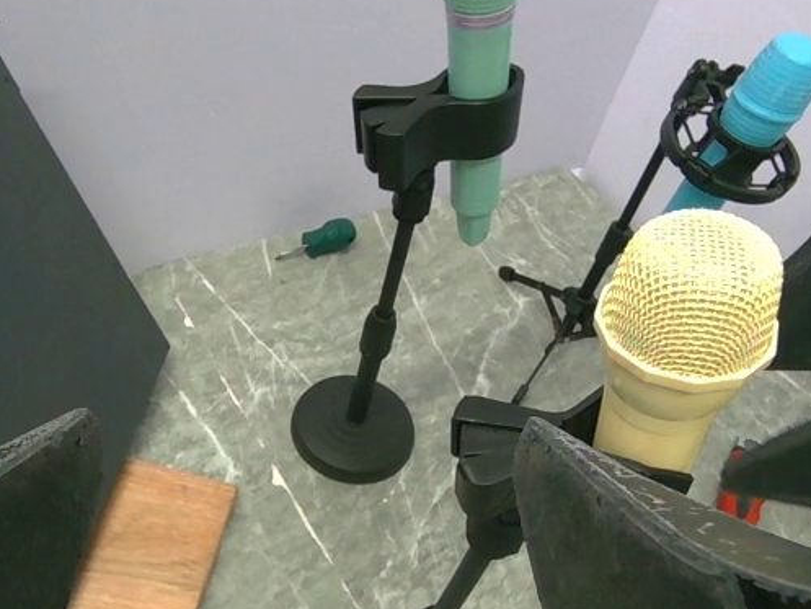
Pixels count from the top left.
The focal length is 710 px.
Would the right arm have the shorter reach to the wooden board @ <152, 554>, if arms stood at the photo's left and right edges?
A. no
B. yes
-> A
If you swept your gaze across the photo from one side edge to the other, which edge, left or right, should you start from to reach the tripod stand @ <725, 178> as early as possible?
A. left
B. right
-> B
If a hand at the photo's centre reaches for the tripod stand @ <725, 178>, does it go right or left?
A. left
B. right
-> B
